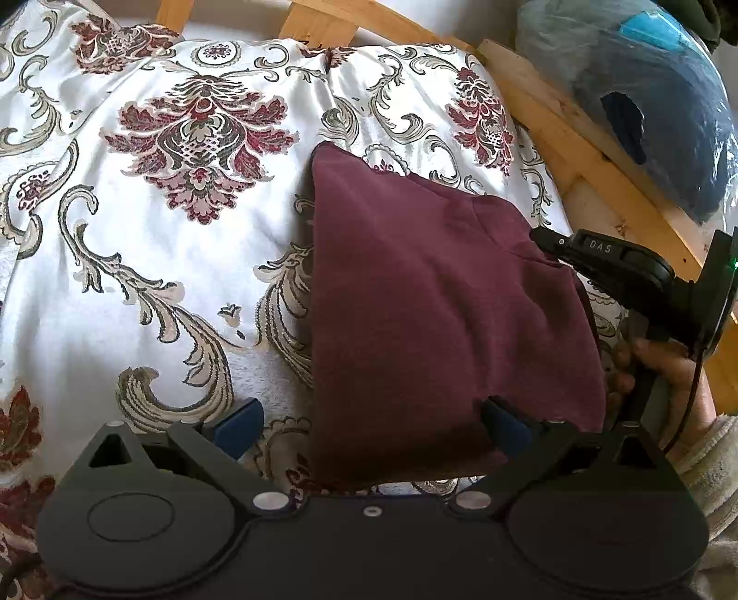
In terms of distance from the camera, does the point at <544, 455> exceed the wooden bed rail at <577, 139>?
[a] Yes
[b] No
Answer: [b] No
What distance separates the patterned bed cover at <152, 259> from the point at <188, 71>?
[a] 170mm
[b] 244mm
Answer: [b] 244mm
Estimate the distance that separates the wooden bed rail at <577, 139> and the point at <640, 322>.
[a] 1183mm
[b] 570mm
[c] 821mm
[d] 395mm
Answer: [d] 395mm
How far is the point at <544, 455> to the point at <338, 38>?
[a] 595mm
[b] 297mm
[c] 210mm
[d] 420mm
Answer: [a] 595mm
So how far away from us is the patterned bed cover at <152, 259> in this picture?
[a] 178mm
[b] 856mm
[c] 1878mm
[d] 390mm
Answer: [a] 178mm
